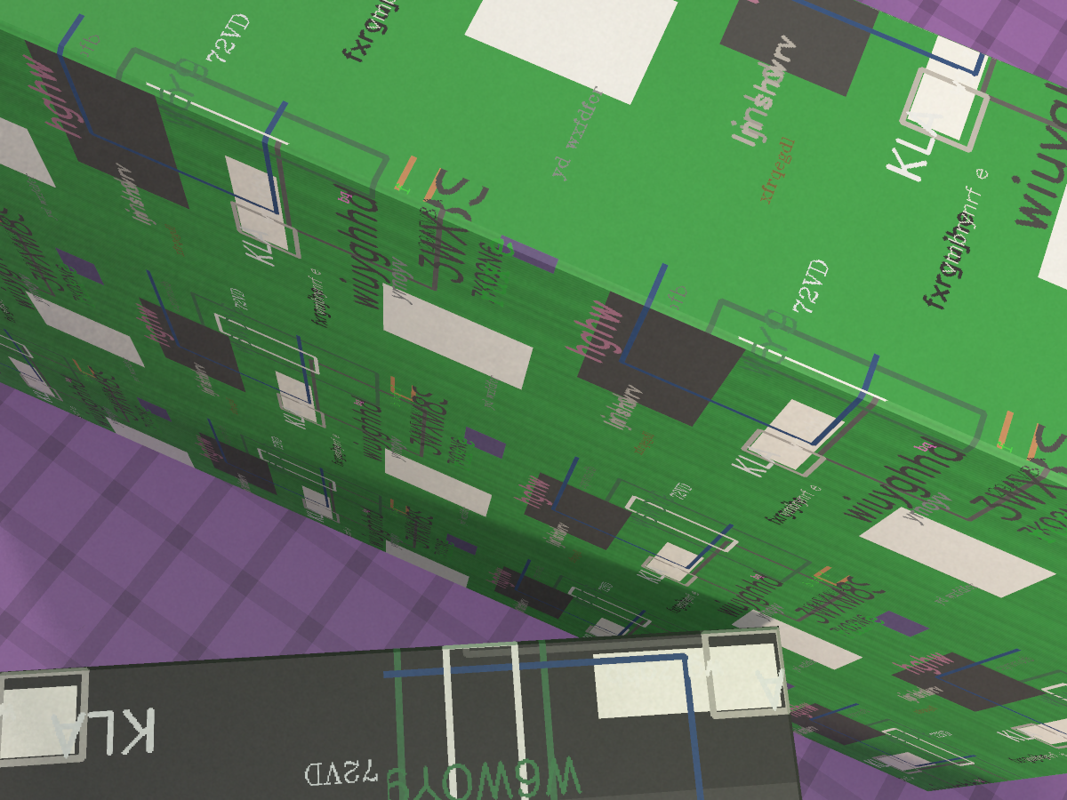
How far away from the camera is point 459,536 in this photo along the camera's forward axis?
29.2 centimetres

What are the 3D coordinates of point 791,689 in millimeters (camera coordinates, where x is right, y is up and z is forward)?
(58, -65, 295)

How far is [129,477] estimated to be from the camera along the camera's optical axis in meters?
0.339

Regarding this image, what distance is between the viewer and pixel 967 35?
0.414 metres

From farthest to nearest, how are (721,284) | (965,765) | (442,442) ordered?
1. (965,765)
2. (442,442)
3. (721,284)

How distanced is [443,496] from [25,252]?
92mm

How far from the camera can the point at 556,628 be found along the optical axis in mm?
338

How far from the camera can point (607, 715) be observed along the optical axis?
0.239 meters

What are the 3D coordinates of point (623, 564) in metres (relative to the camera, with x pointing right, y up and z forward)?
(0.018, -0.032, 0.258)

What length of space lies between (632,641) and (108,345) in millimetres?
122

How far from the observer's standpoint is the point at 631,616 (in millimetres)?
294

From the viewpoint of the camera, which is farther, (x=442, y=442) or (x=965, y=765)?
(x=965, y=765)

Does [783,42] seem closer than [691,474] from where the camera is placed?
Yes

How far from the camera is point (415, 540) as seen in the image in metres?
0.313

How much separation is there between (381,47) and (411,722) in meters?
0.124

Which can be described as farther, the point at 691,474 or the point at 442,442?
the point at 442,442

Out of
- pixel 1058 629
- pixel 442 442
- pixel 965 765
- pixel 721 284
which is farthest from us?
pixel 965 765

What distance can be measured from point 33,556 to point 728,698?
185 mm

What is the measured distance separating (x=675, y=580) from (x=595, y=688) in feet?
0.092

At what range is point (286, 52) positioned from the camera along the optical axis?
0.528ft

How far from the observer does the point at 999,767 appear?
0.282m

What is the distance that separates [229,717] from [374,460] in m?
0.059

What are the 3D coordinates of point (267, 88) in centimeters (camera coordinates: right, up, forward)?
(-3.2, 3.8, 15.9)
